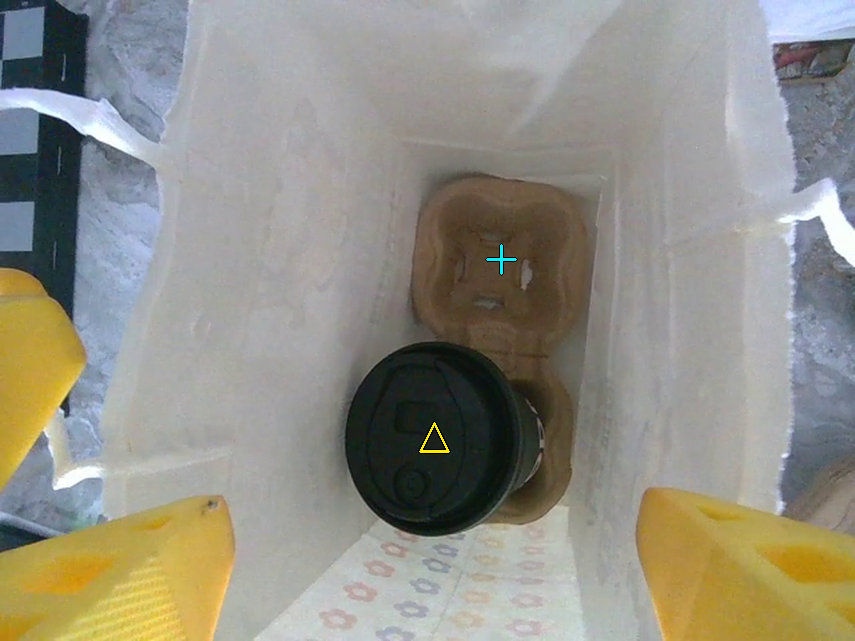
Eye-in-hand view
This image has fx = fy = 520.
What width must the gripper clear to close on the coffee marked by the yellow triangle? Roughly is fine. approx. 87 mm
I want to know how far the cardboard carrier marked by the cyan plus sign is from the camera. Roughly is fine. approx. 361 mm
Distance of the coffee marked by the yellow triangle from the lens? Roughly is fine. approx. 228 mm
